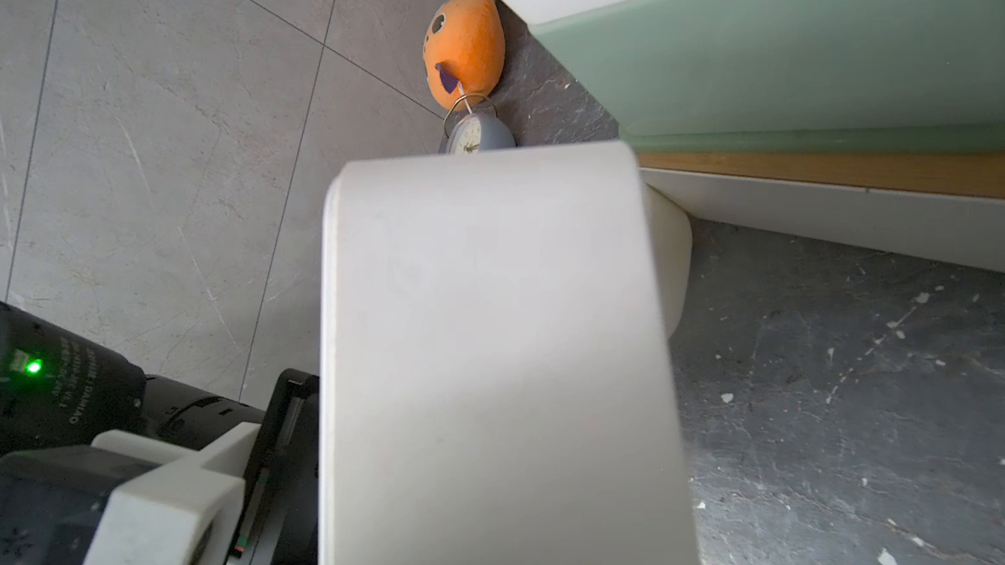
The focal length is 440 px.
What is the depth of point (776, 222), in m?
0.269
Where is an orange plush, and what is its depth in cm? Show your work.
Location: (463, 44)
Edges: (423, 50), (502, 30)
Apparent span = √((502 − 423)² + (50 − 30)²) = 81 px
True span ≈ 9.7 cm
Depth = focal length × true span ÷ apparent span = 440 × 9.7 ÷ 81 = 52.7 cm
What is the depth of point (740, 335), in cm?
29.9
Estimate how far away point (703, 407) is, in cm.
31.1
